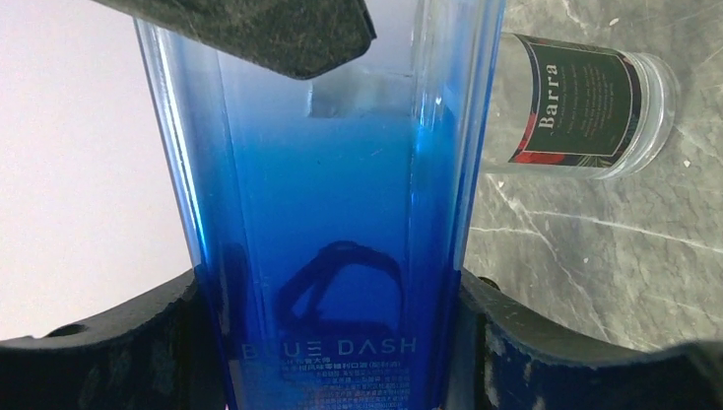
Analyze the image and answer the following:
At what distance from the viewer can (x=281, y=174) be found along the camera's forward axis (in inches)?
3.51

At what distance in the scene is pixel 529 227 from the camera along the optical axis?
0.419 metres

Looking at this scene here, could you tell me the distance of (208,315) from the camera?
0.339 ft

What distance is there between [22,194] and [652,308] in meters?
0.683

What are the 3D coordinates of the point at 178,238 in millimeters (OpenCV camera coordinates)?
(-261, 47, 603)

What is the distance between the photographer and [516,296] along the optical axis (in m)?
0.436

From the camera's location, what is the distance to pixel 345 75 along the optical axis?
0.267 feet

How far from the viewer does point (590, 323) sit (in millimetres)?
342

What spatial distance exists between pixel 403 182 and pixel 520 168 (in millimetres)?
211

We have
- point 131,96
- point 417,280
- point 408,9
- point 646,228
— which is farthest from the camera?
point 131,96

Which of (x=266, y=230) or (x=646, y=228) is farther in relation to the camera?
(x=646, y=228)

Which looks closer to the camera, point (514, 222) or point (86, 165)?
point (514, 222)

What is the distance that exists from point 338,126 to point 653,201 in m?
0.292

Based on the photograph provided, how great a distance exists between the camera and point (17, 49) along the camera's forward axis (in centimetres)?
50.8

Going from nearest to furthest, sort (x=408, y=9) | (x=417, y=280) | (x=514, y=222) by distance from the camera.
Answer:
1. (x=408, y=9)
2. (x=417, y=280)
3. (x=514, y=222)

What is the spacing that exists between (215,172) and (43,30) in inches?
23.45

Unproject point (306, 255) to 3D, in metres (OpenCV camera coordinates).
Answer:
(-0.013, 0.012, 0.097)

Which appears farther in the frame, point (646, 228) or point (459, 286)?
point (646, 228)

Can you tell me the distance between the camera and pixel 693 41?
26.8 cm

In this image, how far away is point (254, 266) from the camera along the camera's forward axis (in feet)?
0.319

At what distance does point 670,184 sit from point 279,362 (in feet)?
1.052

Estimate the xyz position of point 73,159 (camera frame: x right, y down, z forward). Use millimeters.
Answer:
(-376, -60, 546)

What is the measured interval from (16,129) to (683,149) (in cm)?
68.5
